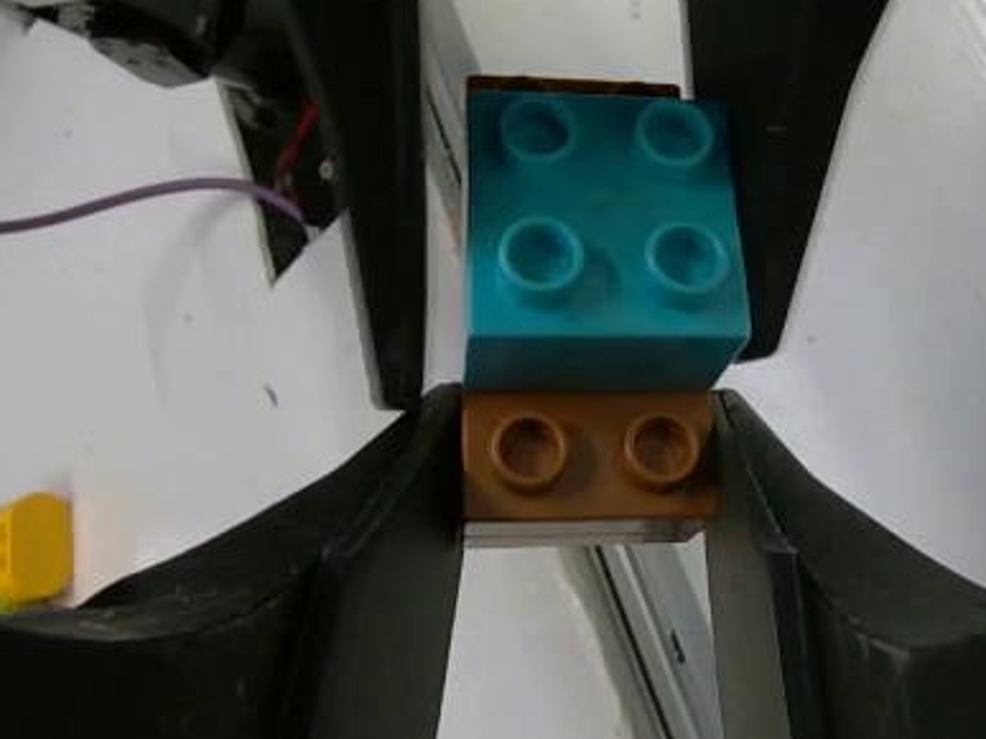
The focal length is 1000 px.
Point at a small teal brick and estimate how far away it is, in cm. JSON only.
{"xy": [607, 268], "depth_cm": 11.1}
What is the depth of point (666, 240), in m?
0.112
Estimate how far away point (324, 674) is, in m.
0.074
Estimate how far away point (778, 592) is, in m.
0.076
